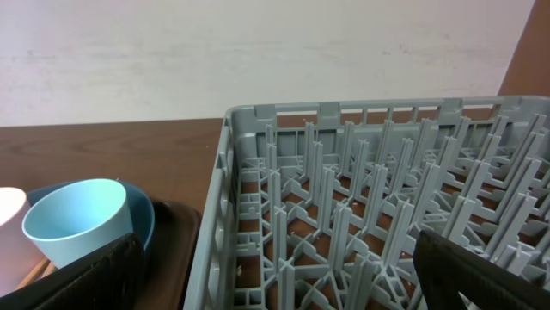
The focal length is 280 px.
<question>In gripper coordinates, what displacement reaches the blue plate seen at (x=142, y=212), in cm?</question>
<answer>14.2 centimeters to the left, 11.1 centimeters down, 17.4 centimeters forward</answer>
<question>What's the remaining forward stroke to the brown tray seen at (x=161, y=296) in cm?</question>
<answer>10.6 centimeters</answer>
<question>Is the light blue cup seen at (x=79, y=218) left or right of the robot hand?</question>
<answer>left</answer>
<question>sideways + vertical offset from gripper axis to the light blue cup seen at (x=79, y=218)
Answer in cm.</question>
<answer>18.9 centimeters to the left, 9.8 centimeters down</answer>
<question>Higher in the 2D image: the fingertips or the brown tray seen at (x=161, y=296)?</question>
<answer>the fingertips</answer>
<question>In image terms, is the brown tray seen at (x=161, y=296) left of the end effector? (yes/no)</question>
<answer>yes</answer>
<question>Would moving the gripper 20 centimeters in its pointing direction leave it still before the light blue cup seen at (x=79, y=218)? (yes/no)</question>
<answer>no</answer>
